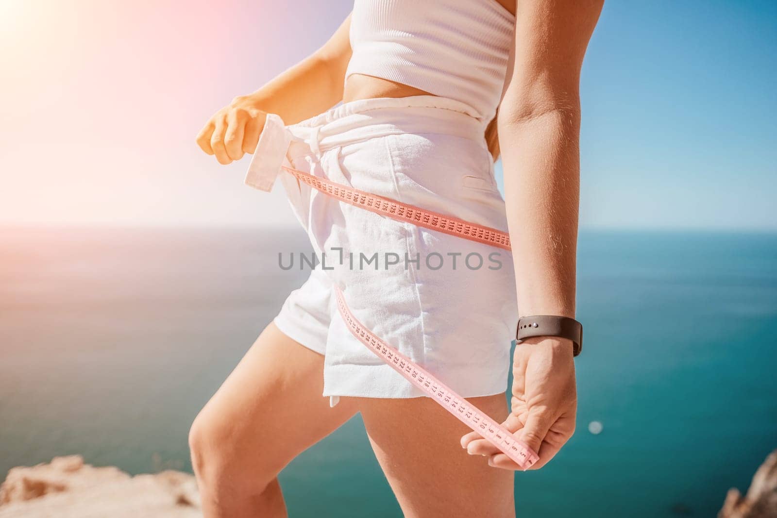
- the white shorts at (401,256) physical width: 340 mm
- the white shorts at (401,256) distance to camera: 679 mm
